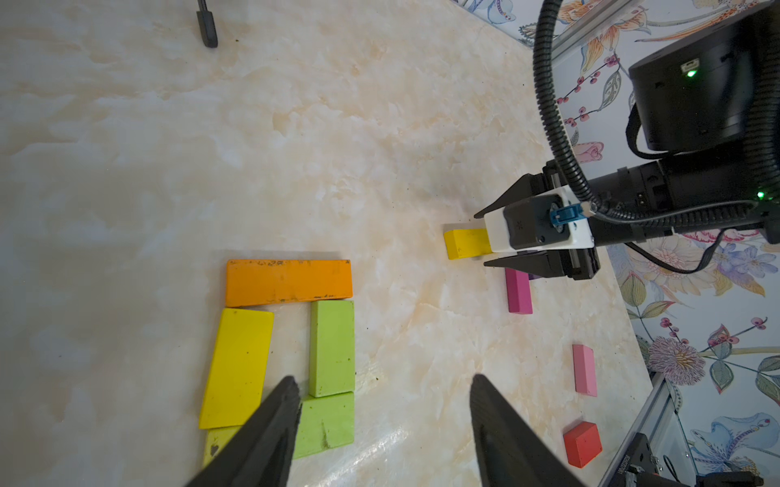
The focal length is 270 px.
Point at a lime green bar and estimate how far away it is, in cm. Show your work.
Location: (332, 348)
Edges: (310, 348), (354, 348)
Size in pixels = 354 - 310 = 44 px
Real size ~ 3.2 cm
Depth = focal length * real size / size in pixels = 270 * 3.2 / 44 = 19.6 cm
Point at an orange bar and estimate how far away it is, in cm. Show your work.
Location: (289, 282)
Edges: (226, 283), (351, 280)
Size in pixels = sqrt((351 - 226)**2 + (283 - 280)**2) = 125 px
Real size ~ 8.5 cm
Depth = focal length * real size / size in pixels = 270 * 8.5 / 125 = 18.4 cm
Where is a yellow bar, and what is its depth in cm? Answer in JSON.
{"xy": [237, 366], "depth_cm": 16.2}
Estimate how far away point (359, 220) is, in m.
0.252
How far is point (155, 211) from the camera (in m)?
0.170
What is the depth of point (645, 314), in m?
0.598
